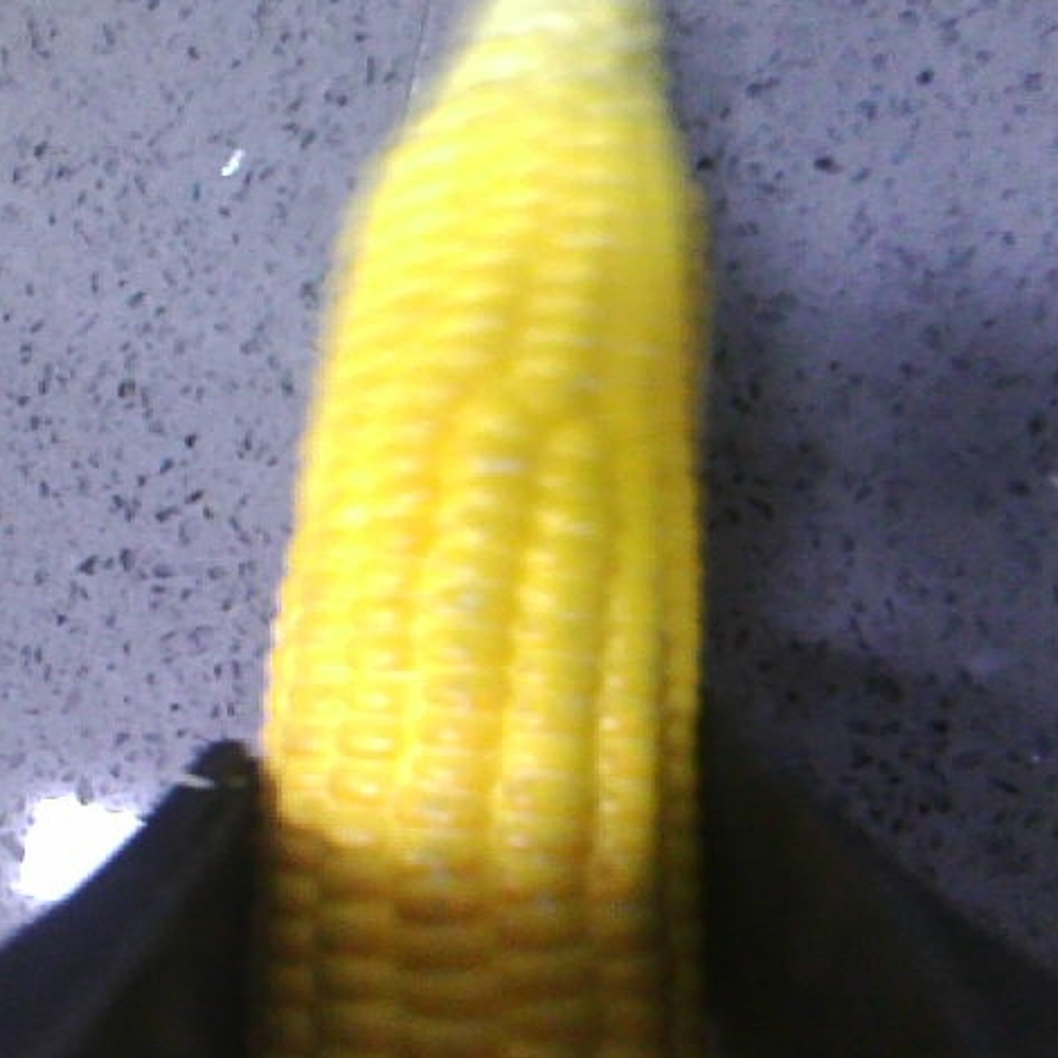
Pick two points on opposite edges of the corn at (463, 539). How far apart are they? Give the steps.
Actual size: about 4.2 cm
Edge pixels: (293, 539), (695, 540)
Size in pixels = sqrt((695 - 293)^2 + (540 - 539)^2) = 402 px
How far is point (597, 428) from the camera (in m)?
0.108
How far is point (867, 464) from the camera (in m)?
0.145
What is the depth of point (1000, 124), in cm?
15.0
